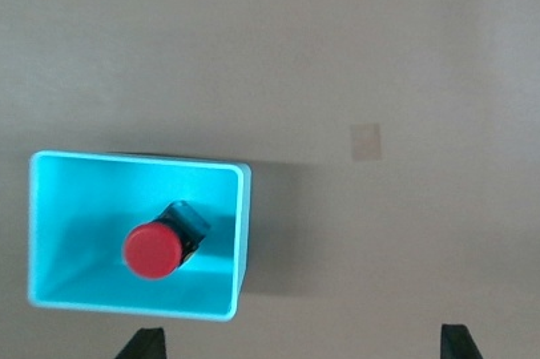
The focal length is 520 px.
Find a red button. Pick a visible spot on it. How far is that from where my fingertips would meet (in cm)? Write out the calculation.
Where the fingertips would meet: at (305, 342), depth: about 16.4 cm
Red button: at (152, 245), depth: about 33.6 cm
Ahead = object depth - fingertip depth = 33.6 - 16.4 = 17.2 cm
Right of the fingertips: about -11.1 cm
Down from the fingertips: about 0.1 cm
Distance = sqrt(ahead^2 + right^2 + down^2) = sqrt(17.2^2 + (-11.1)^2 + 0.1^2) = 20.5 cm
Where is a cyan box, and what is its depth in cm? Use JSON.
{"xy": [89, 198], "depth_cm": 40.1}
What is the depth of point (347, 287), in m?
0.418
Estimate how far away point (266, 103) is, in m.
0.405
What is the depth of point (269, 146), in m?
0.408
